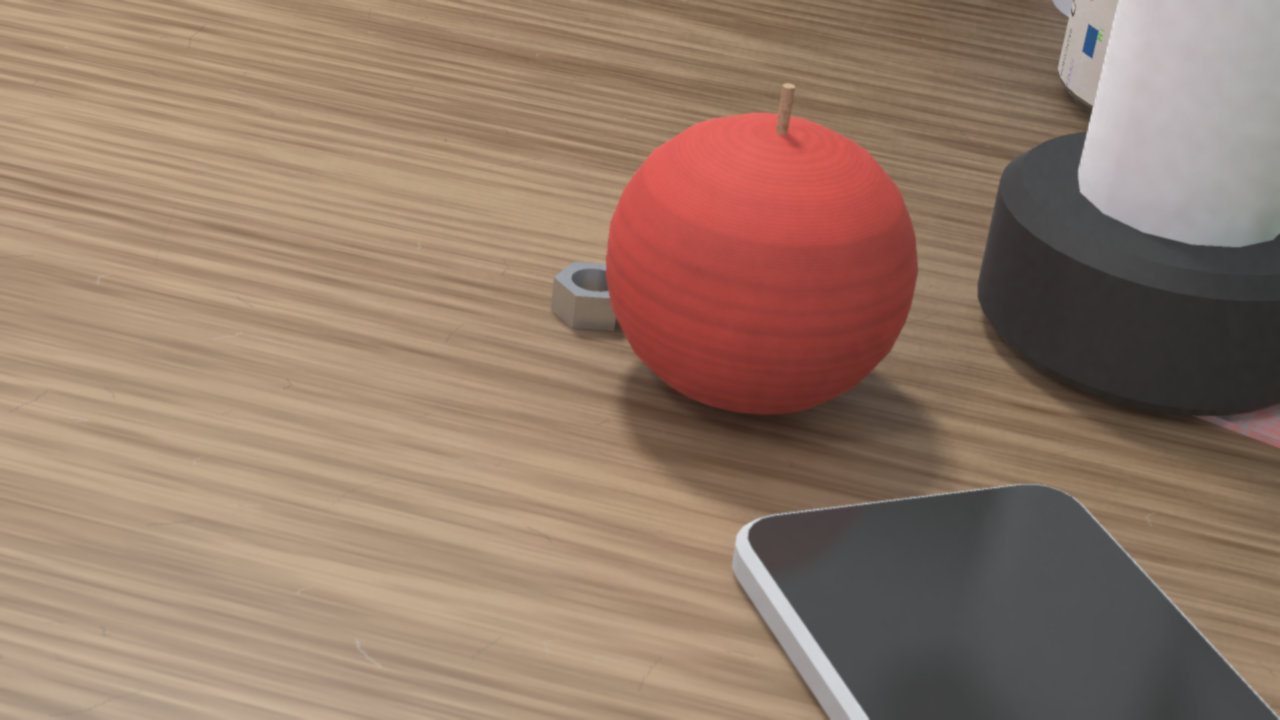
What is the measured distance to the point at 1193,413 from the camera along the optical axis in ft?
1.53

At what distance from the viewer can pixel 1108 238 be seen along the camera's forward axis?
0.46 meters

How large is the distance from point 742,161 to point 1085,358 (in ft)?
0.31

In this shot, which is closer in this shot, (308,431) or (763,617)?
(763,617)

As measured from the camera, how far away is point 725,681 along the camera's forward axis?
1.222 feet

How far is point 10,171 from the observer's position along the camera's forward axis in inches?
20.06

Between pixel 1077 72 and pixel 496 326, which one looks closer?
pixel 496 326

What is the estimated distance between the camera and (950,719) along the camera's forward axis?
0.36 meters

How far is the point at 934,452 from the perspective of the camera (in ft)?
1.46

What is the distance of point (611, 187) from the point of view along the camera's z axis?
21.21 inches

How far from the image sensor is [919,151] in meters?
0.58

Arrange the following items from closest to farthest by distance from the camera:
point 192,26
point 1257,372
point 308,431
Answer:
point 308,431 < point 1257,372 < point 192,26

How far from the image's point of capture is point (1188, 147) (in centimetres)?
45.2

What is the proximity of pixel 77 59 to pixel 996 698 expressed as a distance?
32.5 cm

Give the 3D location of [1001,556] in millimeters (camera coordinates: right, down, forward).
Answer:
(68, 37, 401)

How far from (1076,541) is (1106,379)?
0.07 m

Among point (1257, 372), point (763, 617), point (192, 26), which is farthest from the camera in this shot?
point (192, 26)

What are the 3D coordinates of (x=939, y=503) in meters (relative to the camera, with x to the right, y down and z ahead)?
(0.058, 0.028, 0.414)

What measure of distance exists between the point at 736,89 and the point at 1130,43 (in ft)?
0.55

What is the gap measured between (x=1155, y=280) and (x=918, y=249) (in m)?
0.09

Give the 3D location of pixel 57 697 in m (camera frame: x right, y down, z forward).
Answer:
(-0.095, 0.055, 0.349)

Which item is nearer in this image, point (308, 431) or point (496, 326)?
point (308, 431)

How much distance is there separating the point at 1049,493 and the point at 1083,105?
0.713 ft
